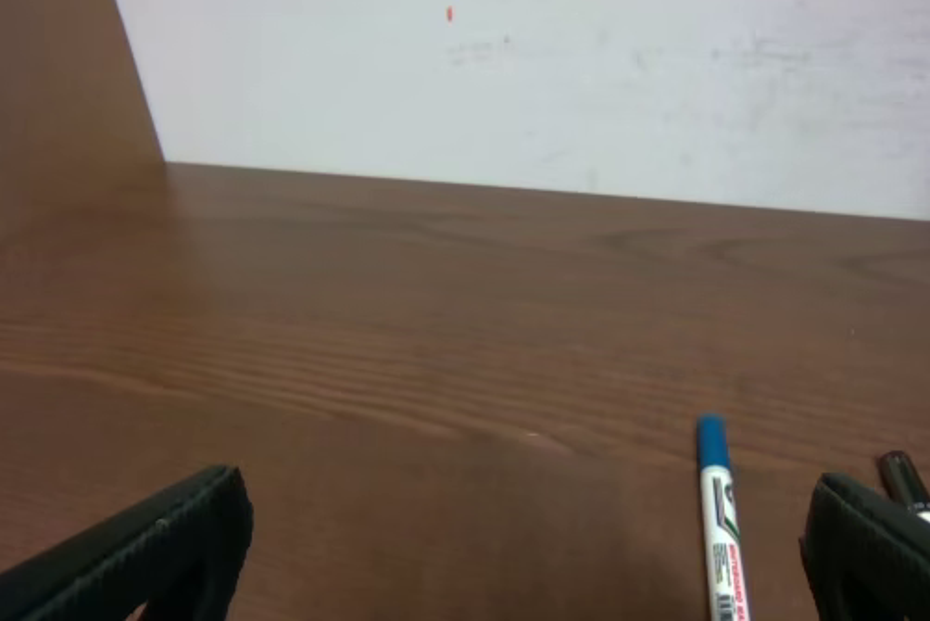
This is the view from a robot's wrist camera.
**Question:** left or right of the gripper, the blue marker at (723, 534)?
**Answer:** Pretty sure it's right.

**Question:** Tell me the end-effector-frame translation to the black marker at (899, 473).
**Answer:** The gripper should go 0.189 m to the right, 0.143 m down and 0.158 m forward.

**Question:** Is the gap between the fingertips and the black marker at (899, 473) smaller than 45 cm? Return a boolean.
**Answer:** True

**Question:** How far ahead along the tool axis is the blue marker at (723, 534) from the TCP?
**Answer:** Approximately 0.118 m.

